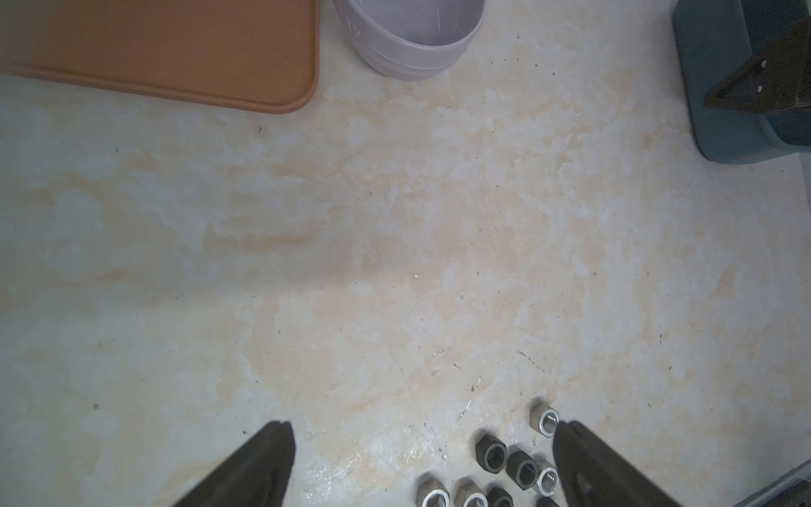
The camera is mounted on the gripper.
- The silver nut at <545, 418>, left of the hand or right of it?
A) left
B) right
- B
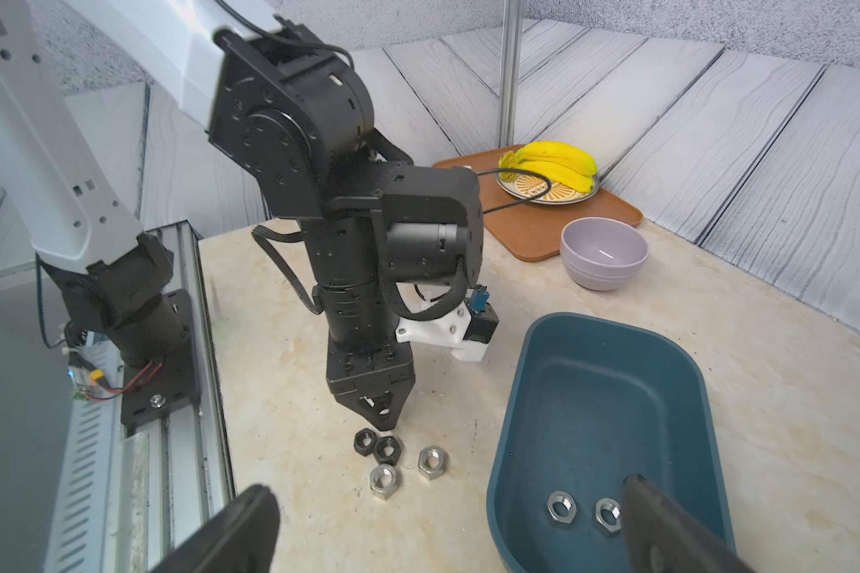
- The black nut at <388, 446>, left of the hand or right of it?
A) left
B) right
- A
